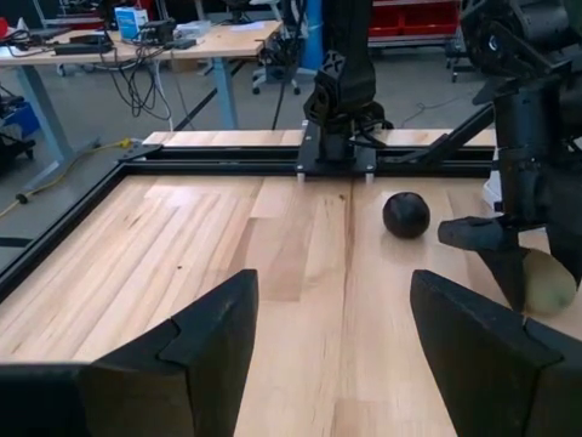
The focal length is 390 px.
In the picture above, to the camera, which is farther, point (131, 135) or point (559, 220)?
point (131, 135)

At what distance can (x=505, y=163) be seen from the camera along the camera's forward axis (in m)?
0.351

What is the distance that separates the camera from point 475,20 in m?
0.336

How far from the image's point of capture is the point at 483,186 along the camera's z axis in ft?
1.894

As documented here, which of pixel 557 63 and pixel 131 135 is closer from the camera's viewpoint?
pixel 557 63

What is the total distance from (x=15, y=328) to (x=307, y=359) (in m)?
0.317

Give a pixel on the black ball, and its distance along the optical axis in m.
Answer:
[406, 215], 0.473 m

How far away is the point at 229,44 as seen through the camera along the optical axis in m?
1.927

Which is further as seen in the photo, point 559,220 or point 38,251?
point 38,251

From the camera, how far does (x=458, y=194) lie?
1.850ft

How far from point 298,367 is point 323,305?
7.8cm

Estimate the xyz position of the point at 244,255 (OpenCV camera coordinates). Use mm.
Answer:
(-58, 46, 492)

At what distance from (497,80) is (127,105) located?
152.51 inches

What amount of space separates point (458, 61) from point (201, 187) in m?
3.971

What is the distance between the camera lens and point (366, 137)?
2.137ft

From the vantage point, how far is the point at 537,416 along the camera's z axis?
0.186 ft

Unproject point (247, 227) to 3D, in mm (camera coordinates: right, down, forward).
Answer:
(-59, 12, 541)

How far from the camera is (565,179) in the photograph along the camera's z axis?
313 millimetres
